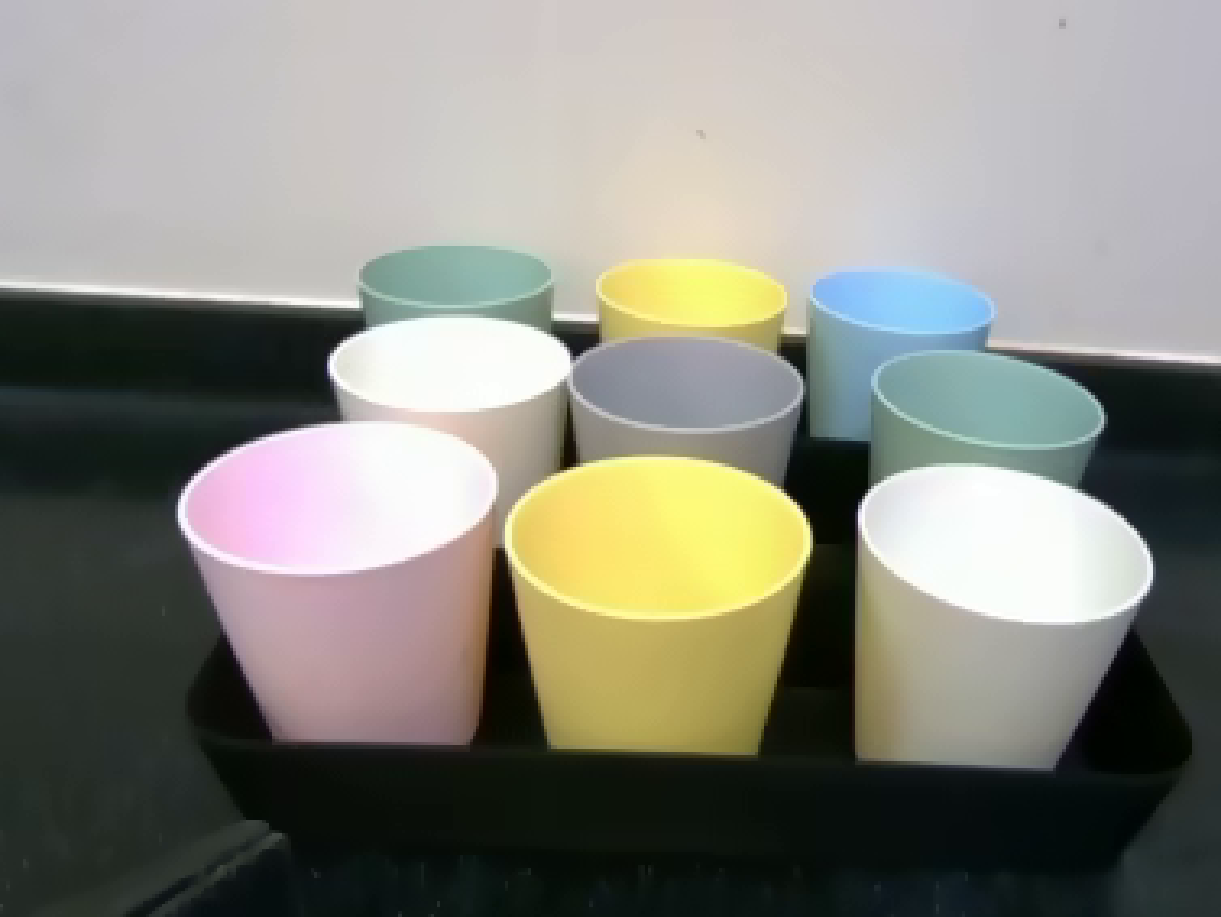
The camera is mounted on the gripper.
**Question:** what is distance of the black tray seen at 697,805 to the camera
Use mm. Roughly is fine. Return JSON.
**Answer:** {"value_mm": 281}

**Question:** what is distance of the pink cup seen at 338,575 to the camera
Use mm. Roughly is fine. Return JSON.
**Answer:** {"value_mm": 241}

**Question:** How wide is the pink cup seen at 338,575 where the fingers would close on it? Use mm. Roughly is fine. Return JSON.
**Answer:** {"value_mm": 68}

